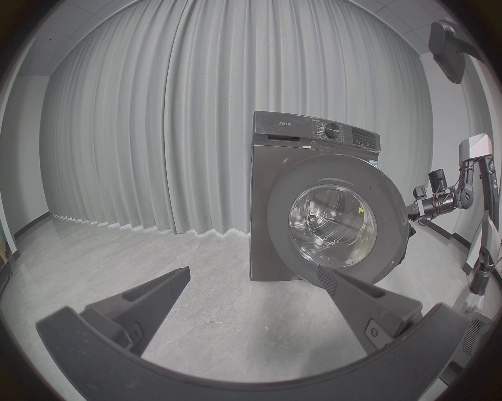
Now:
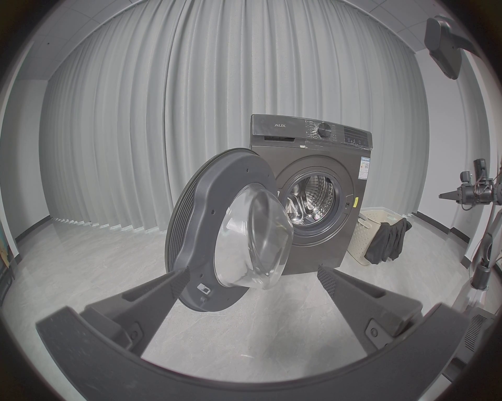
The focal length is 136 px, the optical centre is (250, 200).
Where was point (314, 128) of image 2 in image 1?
[321, 128]
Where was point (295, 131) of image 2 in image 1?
[301, 130]
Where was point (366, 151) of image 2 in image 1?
[374, 154]
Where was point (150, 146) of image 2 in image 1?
[149, 144]
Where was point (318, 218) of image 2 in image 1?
[320, 222]
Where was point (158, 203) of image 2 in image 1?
[156, 202]
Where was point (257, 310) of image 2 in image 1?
[256, 317]
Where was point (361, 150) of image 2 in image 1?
[369, 152]
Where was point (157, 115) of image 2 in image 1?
[157, 111]
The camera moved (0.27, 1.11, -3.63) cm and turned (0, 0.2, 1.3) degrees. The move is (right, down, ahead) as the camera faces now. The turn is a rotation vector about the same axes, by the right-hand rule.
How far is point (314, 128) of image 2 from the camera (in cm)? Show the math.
In image 1: (321, 128)
Lens distortion: too large to triangulate
Estimated depth ≈ 48.3 cm
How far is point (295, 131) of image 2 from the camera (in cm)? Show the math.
In image 1: (301, 130)
Lens distortion: too large to triangulate
Estimated depth ≈ 48.4 cm
